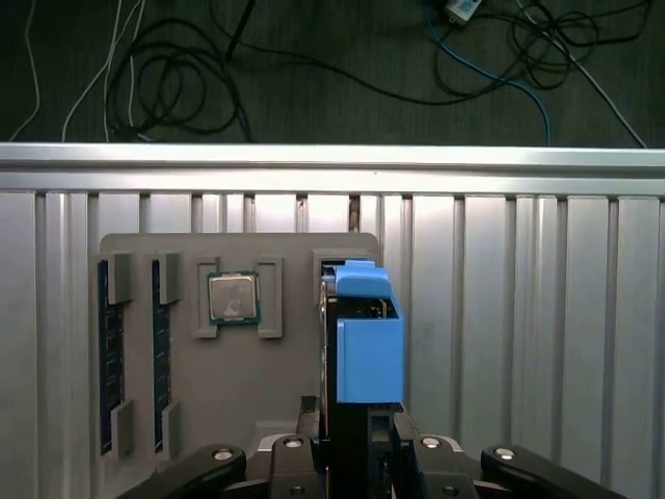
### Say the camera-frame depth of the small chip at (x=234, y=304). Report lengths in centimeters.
29 cm

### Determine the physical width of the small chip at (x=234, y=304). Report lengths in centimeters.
3 cm

